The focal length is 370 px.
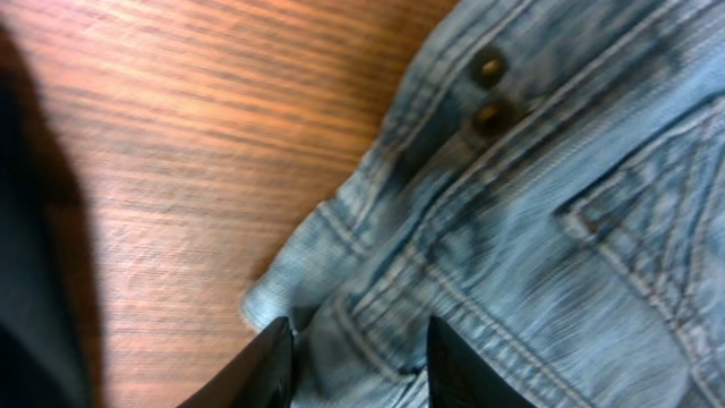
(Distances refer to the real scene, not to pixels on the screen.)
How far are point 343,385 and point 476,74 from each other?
3.44 inches

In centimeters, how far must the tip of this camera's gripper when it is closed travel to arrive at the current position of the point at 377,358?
0.8

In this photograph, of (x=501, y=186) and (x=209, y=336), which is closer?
(x=501, y=186)

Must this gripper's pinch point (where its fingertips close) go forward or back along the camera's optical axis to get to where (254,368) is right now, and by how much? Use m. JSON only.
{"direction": "back", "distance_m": 0.029}

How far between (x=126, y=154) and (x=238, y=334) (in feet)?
0.220

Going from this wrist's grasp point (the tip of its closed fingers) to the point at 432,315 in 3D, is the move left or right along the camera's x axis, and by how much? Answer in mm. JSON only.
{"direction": "right", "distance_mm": 20}

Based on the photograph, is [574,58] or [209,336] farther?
[209,336]

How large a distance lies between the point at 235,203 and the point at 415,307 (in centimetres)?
5.8

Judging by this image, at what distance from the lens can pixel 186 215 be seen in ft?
0.338

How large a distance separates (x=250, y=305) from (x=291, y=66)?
7.1 cm

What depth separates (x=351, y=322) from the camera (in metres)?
0.097

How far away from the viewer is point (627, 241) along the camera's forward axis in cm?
11.2

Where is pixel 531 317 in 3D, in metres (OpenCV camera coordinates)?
(0.052, 0.035, 0.113)

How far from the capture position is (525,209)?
10.0cm

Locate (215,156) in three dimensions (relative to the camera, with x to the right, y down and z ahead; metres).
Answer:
(-0.039, -0.013, 0.098)

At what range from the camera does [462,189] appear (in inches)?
3.77

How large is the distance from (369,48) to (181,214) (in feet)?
0.224

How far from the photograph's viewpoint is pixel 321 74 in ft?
0.308

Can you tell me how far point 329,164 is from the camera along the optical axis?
10.4 centimetres

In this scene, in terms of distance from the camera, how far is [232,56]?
89 millimetres

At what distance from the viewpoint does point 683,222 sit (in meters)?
0.113

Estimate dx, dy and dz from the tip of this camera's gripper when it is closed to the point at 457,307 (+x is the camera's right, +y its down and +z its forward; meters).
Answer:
(0.027, -0.005, 0.009)

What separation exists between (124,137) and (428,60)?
0.079 m

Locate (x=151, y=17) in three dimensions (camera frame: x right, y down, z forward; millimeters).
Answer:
(-48, -42, 82)
